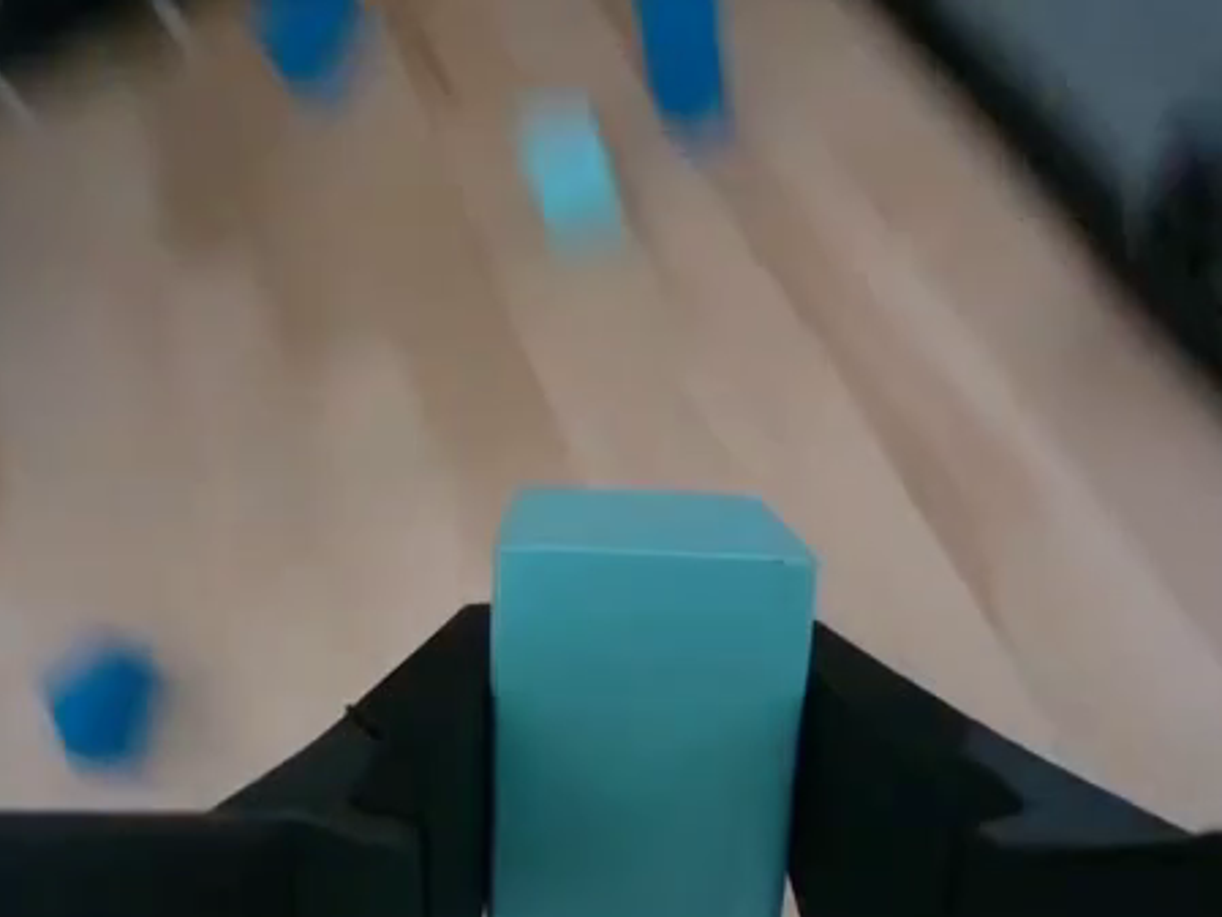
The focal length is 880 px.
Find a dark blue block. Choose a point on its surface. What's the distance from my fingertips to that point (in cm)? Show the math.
Where the fingertips would meet: at (634, 652), depth ≈ 11.0 cm
Dark blue block: at (698, 104), depth ≈ 36.0 cm
Forward = object depth − fingertip depth = 36.0 − 11.0 = 25.0 cm
Right of the fingertips ≈ 5.0 cm
Down from the fingertips ≈ -18.1 cm
Distance = √(forward² + right² + down²) = √(25.0² + 5.0² + (-18.1)²) = 31.3 cm
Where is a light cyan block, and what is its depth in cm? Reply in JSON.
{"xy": [657, 583], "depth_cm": 8.9}
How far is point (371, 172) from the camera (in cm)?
38.8
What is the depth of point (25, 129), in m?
0.466
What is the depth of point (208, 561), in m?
0.336
